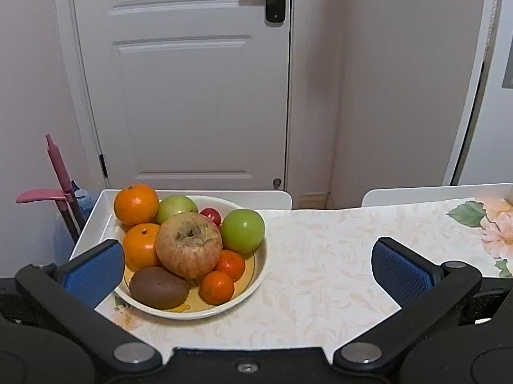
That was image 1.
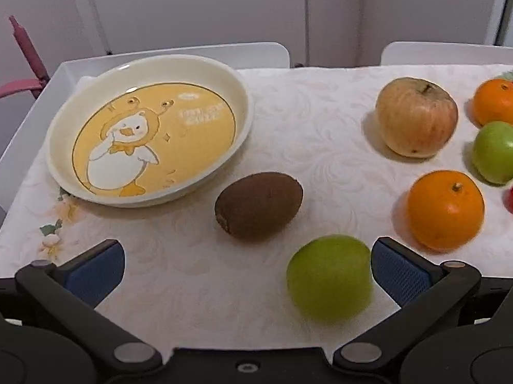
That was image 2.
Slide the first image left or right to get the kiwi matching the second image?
right

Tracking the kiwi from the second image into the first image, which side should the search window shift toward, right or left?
left

